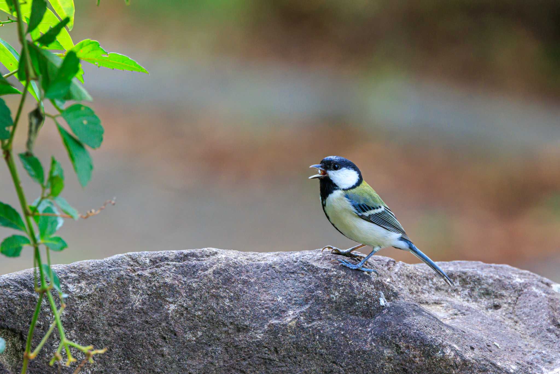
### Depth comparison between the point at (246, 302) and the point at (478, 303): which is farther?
the point at (478, 303)

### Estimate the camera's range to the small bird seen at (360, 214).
553 millimetres

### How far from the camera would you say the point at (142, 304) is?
470 millimetres

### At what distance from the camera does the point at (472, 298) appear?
585 millimetres

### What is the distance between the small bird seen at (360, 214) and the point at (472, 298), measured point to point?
117 millimetres

